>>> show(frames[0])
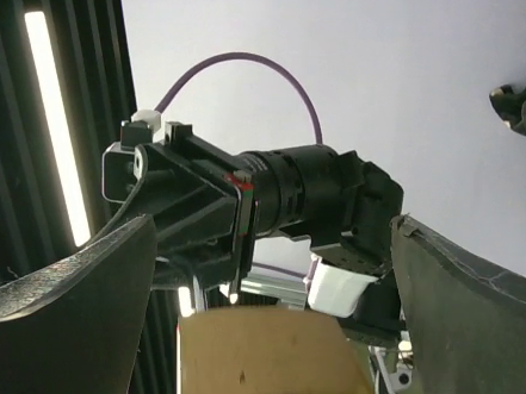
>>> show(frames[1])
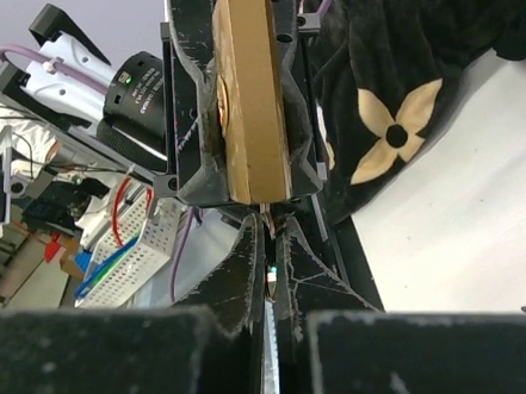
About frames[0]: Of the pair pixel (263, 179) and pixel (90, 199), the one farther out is pixel (90, 199).
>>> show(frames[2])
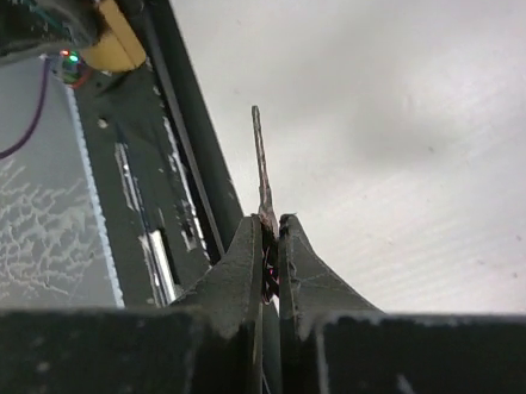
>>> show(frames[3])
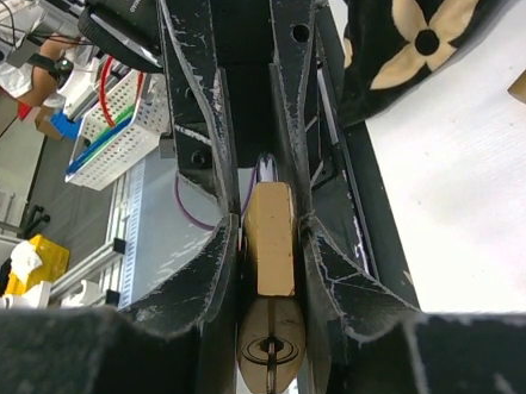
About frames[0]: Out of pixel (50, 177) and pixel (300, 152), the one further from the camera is pixel (50, 177).
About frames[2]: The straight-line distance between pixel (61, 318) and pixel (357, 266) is 0.3 metres.
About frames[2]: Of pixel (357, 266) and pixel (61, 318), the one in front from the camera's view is pixel (61, 318).
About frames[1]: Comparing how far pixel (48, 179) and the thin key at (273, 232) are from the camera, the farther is pixel (48, 179).
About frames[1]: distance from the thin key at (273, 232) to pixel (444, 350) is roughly 0.1 metres
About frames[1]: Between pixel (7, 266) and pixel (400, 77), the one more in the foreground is pixel (400, 77).
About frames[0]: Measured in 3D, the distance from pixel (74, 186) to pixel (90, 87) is 0.6 metres.
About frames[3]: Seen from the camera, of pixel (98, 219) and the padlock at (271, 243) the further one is pixel (98, 219).
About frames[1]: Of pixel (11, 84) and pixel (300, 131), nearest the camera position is pixel (300, 131).
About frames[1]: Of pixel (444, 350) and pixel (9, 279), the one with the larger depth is pixel (9, 279).
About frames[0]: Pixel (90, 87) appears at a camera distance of 2.7 metres.
